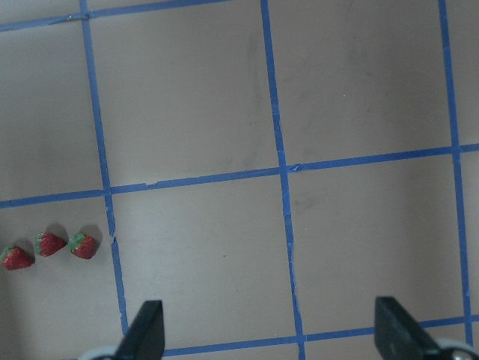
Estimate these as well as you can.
<question>In this wrist-cam shot, is the strawberry @ <13, 258> right of the fingers?</question>
<answer>no</answer>
<question>Along the gripper's pointing direction, would the strawberry @ <13, 258> lie beyond a 0.5 metres advance?</question>
<answer>no</answer>
